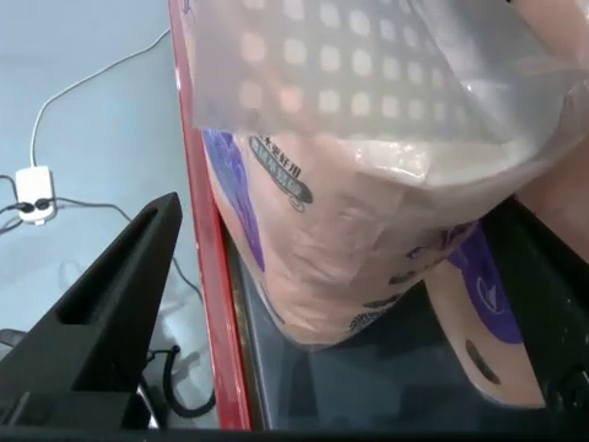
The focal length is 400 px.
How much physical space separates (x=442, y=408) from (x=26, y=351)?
23.3 cm

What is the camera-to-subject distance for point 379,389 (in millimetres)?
248

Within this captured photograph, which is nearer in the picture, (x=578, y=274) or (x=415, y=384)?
(x=578, y=274)

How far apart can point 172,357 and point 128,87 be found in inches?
33.97

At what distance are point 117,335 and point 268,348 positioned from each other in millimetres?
180

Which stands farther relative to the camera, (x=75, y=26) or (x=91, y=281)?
(x=75, y=26)

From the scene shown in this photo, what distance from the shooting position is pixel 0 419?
66 mm

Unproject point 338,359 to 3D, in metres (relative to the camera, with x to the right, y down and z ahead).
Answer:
(0.027, 0.087, 0.256)

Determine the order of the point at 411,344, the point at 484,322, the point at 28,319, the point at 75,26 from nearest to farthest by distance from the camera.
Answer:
the point at 484,322 → the point at 411,344 → the point at 28,319 → the point at 75,26

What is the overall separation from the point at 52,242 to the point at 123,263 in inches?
46.11

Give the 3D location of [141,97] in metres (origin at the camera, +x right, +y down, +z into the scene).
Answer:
(-0.492, -0.397, 1.302)

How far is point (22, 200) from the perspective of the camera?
1.13 meters

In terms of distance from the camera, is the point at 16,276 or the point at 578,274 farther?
the point at 16,276

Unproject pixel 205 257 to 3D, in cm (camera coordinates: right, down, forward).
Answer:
(-6.3, 2.5, 28.6)

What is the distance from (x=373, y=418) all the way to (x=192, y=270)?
0.92m

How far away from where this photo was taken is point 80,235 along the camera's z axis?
110.9 cm

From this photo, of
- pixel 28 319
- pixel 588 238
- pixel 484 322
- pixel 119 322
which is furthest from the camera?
pixel 28 319

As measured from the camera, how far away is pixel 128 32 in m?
1.41

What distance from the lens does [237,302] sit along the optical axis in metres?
0.27

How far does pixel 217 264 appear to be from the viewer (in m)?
0.28

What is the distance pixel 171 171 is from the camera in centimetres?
121.1

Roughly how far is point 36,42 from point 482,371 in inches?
64.67

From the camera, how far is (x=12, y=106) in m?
1.26
